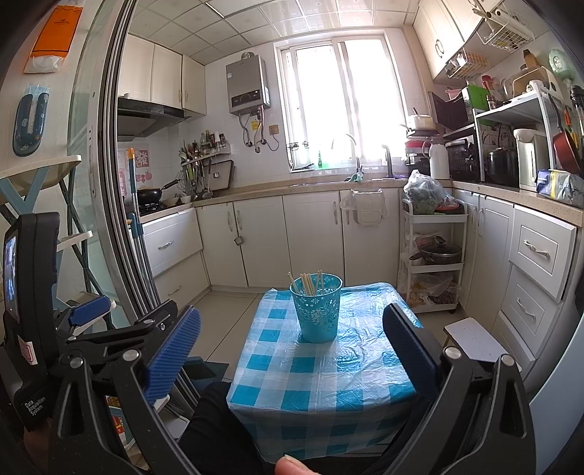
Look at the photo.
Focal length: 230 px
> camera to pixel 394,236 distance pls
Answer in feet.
4.2 ft.
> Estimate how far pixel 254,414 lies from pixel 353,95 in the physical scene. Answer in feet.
7.1 ft.
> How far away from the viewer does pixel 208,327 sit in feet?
4.4 ft.
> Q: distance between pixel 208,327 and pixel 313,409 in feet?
3.9 ft.
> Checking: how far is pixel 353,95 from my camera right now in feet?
5.2 ft.
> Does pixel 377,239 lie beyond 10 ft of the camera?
No.
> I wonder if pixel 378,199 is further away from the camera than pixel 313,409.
Yes.
